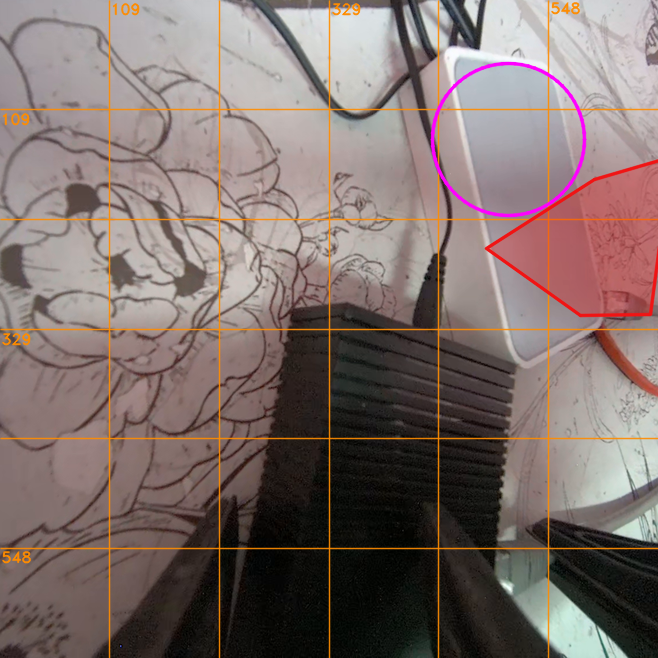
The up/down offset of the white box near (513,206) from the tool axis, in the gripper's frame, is 2.2 in up.
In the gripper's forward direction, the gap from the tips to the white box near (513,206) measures 2.9 in.
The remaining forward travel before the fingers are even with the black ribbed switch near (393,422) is 0.4 in.
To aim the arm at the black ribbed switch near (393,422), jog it 0.7 in right and 0.9 in up.
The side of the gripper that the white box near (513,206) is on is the right.
